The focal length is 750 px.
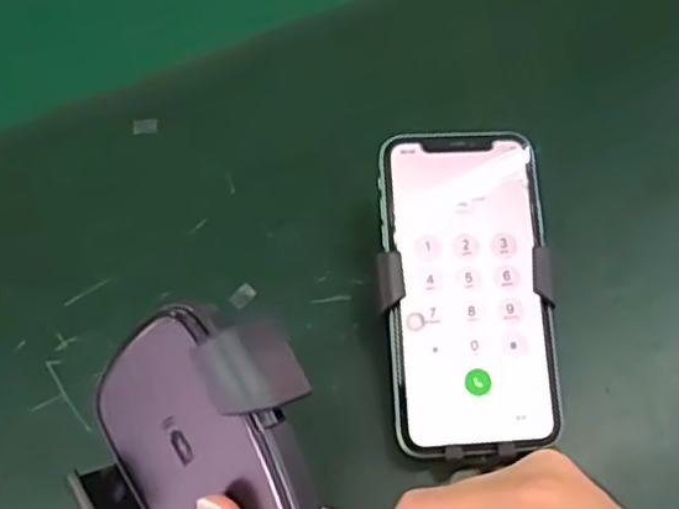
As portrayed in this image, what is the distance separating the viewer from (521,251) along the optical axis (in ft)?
1.138

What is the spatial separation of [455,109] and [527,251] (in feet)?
0.377

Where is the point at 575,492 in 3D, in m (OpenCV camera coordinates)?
(0.068, 0.068, 0.213)

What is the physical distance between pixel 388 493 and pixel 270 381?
0.145 m

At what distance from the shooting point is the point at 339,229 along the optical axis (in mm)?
399

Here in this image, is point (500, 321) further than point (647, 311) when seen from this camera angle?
No

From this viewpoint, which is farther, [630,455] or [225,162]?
[225,162]

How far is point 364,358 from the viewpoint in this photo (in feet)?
1.218

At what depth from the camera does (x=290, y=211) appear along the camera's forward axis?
15.90 inches

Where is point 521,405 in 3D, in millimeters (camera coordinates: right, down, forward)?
(82, 68, 335)

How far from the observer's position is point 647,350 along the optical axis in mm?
370

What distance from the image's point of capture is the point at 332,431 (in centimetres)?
35.6

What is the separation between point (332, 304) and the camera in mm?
379

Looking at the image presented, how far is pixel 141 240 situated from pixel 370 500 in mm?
175

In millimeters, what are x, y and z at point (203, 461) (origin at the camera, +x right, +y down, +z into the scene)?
(-45, 68, 251)

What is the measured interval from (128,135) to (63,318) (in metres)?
0.107

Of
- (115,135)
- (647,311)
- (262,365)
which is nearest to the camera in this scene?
(262,365)

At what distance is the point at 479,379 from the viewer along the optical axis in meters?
0.337

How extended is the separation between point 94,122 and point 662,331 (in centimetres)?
32.2

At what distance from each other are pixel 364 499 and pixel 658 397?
0.150 m

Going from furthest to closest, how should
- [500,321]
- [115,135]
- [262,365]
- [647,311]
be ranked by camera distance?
1. [115,135]
2. [647,311]
3. [500,321]
4. [262,365]

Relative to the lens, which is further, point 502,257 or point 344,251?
point 344,251

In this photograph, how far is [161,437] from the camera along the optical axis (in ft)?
0.854
